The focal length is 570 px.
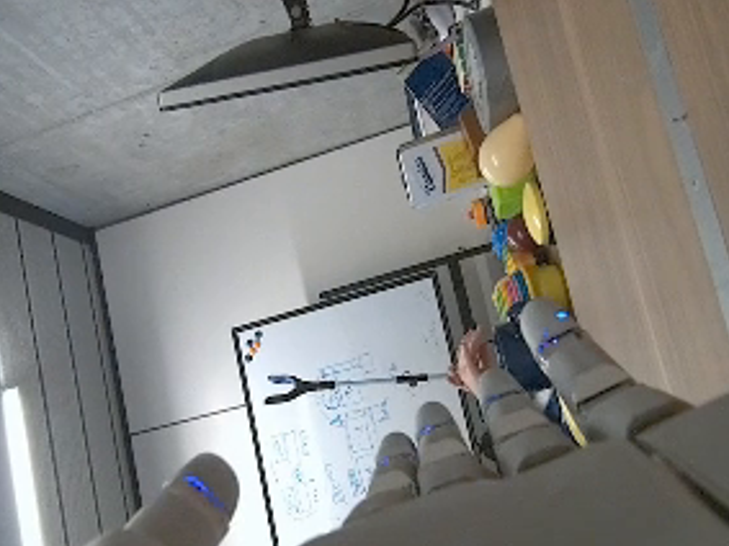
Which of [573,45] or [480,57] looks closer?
[573,45]

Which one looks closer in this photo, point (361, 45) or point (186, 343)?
point (361, 45)

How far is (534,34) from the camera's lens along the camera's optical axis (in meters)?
0.454

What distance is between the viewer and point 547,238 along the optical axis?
67.0 centimetres

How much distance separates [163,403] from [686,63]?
2319mm

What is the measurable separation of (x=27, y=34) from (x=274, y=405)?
3.965 feet

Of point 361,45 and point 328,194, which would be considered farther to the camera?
point 328,194

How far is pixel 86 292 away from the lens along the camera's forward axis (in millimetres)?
2274

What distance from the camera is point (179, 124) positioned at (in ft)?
6.204

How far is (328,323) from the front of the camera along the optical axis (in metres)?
1.979

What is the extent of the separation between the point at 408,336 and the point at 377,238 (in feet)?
1.593

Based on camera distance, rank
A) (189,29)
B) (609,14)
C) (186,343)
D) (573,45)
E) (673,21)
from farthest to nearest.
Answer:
(186,343)
(189,29)
(573,45)
(609,14)
(673,21)

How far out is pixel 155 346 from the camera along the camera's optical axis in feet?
7.629

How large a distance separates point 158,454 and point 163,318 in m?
0.522

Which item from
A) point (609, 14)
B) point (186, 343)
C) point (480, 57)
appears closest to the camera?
point (609, 14)

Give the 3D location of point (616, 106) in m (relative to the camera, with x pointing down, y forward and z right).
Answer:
(-0.079, 0.325, 0.133)

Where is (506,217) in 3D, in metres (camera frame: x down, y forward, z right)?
(-0.066, 0.821, 0.194)

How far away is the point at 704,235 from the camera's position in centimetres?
25.7

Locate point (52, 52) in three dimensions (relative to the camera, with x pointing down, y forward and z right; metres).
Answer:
(-0.499, 1.443, -0.783)

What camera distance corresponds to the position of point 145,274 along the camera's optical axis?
2.387 meters

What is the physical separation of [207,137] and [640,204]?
187.7cm

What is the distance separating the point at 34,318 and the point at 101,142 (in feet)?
2.053

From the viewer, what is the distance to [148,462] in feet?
7.366
